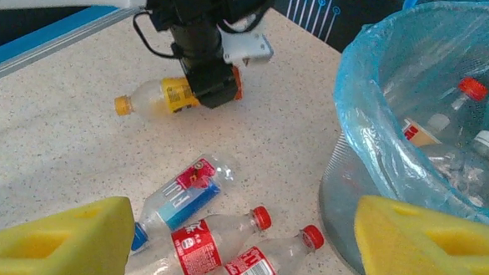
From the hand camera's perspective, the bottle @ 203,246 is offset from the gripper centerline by 26.7 cm down.
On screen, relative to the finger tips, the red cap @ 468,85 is higher.
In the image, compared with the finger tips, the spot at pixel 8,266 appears lower.
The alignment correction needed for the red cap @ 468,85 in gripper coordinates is 27.6 cm right and 9.6 cm down.
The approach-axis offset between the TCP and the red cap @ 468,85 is 28.8 cm.
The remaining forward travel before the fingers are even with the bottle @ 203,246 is 19.9 cm.
